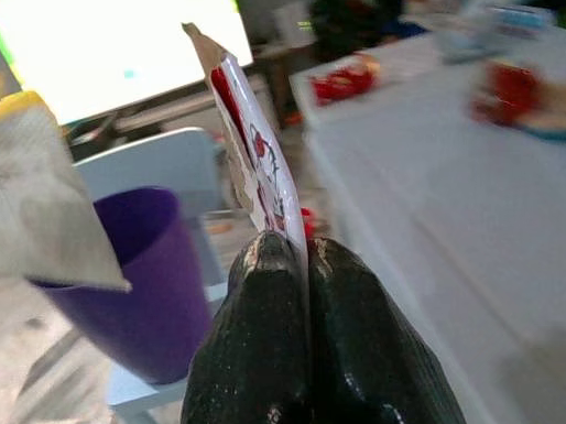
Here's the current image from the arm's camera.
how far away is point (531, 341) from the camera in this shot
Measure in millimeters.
It's about 192 mm away.

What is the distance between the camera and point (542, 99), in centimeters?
Depth: 33.2 cm.

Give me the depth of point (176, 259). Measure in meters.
0.768 m or so.

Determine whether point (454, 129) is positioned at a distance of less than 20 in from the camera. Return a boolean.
true

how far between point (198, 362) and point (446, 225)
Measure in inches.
My estimate is 9.2 in.

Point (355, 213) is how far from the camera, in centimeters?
It's about 30.3 cm away.

